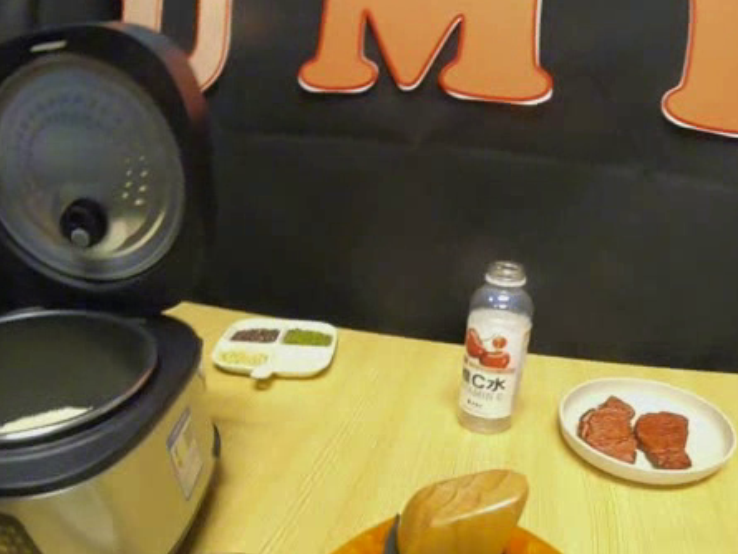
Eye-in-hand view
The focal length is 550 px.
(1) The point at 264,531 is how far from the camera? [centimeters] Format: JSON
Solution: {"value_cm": 36.4}
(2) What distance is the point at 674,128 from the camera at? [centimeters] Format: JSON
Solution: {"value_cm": 57.1}
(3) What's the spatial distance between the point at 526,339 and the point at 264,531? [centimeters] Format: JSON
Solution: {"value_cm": 30.9}
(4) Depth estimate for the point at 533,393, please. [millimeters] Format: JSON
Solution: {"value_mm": 580}
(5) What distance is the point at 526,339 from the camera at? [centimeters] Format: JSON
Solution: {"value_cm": 48.7}
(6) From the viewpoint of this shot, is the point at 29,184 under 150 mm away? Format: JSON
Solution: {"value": false}
